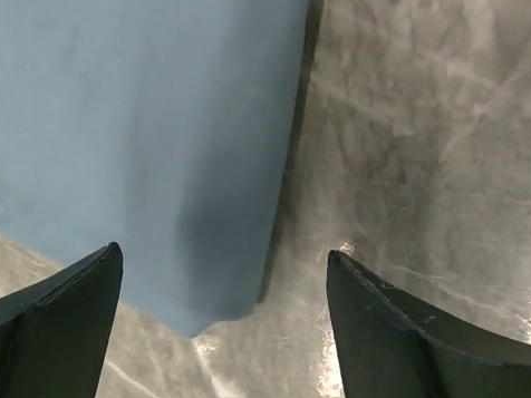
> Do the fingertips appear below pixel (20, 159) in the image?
yes
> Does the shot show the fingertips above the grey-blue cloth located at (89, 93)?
no
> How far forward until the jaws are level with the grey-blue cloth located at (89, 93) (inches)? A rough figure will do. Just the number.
4
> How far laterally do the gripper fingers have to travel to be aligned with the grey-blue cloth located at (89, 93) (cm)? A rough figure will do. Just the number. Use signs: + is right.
-8
